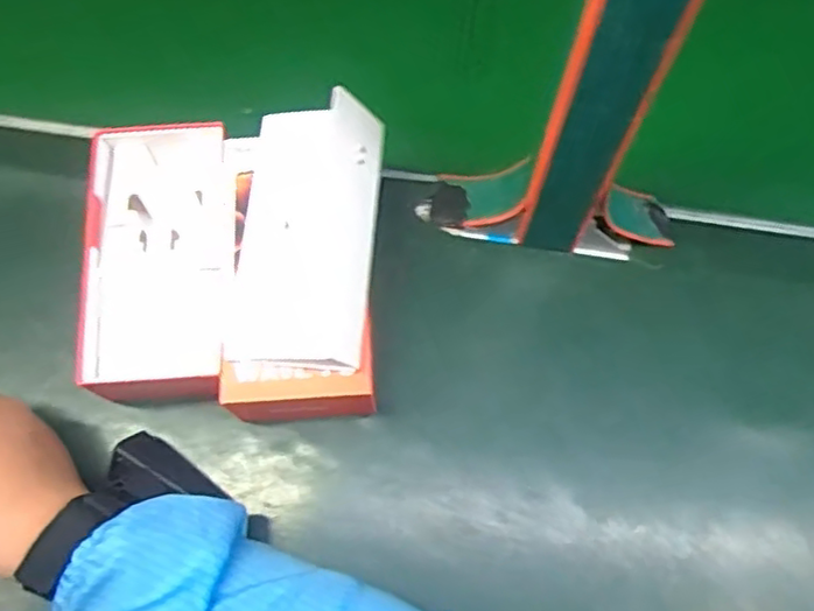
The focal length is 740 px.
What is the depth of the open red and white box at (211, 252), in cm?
47.8
